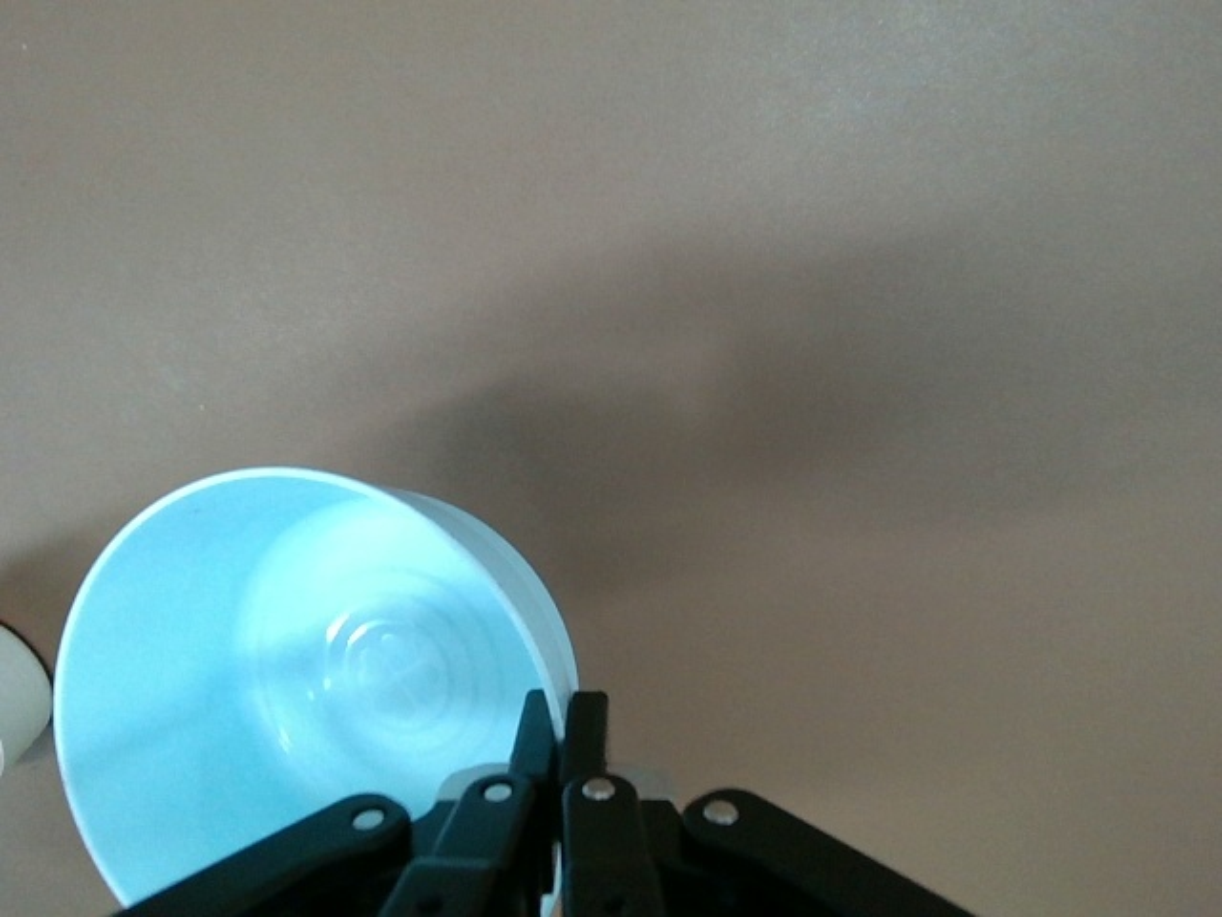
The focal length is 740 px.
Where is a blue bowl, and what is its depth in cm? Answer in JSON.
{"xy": [294, 640], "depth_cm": 19.2}
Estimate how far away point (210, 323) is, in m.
0.356
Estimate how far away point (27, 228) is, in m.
0.360
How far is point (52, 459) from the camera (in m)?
0.410
